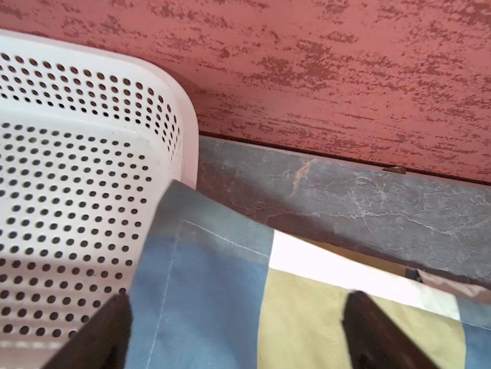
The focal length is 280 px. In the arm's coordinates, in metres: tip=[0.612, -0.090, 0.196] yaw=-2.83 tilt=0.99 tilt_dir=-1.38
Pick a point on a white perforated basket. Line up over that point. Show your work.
White perforated basket: pixel (16, 144)
Going straight down, the gripper lands at: (202, 312)
Offset right in the picture ≈ -0.193 m
Offset up in the picture ≈ 0.136 m
Picture right, in the arm's axes = (cos(yaw), sin(yaw)) = (cos(-2.83), sin(-2.83)) = (-0.952, -0.307)
Picture up, in the arm's axes = (-sin(yaw), cos(yaw)) = (0.307, -0.952)
Move = offset right × picture right + offset up × picture up = -0.193 × (-0.952, -0.307) + 0.136 × (0.307, -0.952) = (0.225, -0.070) m
Goal = tip + move = (0.612, -0.090) + (0.225, -0.070) = (0.837, -0.160) m
Length of the move = √(0.225² + (-0.070)²) = 0.236 m
Lined up before the move (within 0.02 m)? 0.236 ≥ 0.02, so no
